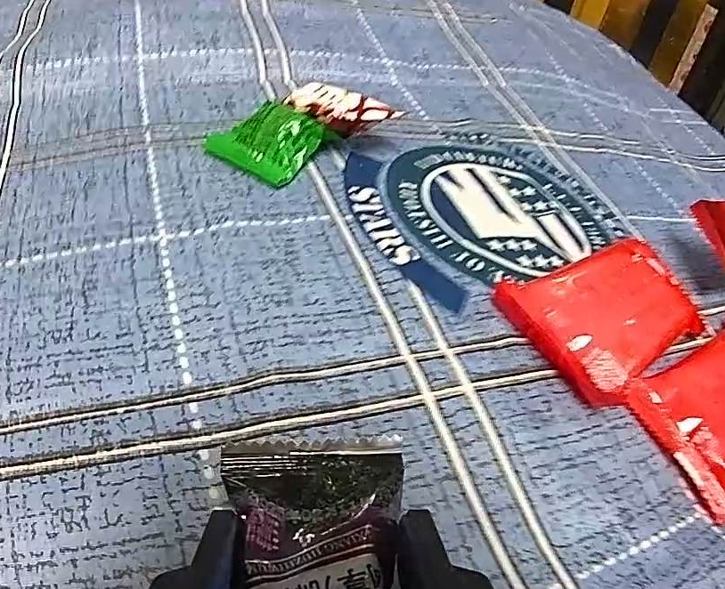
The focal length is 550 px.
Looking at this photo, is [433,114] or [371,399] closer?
[371,399]

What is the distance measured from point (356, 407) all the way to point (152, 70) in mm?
237

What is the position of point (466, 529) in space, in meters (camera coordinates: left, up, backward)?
(-0.029, -0.063, -0.139)

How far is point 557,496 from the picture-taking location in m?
0.151

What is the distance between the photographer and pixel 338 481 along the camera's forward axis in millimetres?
113

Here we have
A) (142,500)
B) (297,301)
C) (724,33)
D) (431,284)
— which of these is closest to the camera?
(142,500)

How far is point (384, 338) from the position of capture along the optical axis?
0.183 metres

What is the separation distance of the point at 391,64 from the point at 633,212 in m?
0.180

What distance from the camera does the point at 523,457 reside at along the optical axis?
0.159m

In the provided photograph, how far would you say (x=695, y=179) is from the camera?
1.229 ft

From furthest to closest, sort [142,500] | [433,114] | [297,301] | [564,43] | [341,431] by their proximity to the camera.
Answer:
[564,43] > [433,114] > [297,301] > [341,431] > [142,500]

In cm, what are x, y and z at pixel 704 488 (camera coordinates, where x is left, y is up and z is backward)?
(-12.6, -6.4, -16.2)

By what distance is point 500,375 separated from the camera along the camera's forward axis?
18.3cm

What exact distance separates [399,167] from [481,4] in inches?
11.24

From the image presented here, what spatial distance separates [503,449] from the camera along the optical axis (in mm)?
160

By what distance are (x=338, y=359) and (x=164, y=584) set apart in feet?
0.331

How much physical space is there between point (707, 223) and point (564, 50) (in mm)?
290

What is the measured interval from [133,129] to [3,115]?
8.0 cm

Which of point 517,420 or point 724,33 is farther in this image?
point 724,33

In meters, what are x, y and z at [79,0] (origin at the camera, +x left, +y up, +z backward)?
(0.207, 0.237, -0.339)

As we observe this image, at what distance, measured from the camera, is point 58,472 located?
12.4 centimetres

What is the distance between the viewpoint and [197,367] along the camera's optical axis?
0.523ft

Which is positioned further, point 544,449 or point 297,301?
point 297,301
